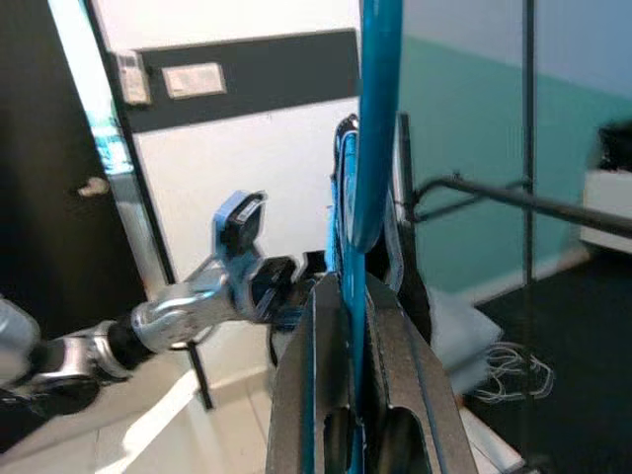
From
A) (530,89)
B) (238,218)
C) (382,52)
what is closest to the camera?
(382,52)

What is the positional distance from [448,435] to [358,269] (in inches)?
1.34

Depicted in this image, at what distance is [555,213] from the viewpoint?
502 mm

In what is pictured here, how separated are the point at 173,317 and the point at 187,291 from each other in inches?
1.17

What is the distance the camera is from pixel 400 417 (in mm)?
66

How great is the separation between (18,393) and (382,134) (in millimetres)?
480

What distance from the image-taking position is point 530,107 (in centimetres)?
82.4

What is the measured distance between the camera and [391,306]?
84mm

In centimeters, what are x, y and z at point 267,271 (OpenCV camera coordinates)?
(-4.8, 3.9, 38.9)

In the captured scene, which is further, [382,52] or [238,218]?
[238,218]

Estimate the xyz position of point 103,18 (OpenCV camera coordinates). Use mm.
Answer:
(-546, -546, 1013)

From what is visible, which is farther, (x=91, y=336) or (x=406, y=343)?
(x=91, y=336)

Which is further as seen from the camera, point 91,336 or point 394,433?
point 91,336

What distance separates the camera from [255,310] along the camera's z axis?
388 mm

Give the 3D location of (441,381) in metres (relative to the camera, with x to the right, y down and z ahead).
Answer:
(0.023, 0.027, 0.071)

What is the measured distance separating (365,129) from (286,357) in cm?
4.4

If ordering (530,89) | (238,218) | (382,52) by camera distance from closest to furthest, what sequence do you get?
(382,52) < (238,218) < (530,89)

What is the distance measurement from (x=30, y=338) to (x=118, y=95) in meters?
0.860

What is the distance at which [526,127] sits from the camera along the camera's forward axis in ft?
2.746

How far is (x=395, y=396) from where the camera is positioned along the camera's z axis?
0.066 meters

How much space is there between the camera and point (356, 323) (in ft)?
0.264

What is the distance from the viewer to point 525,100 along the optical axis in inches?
32.34
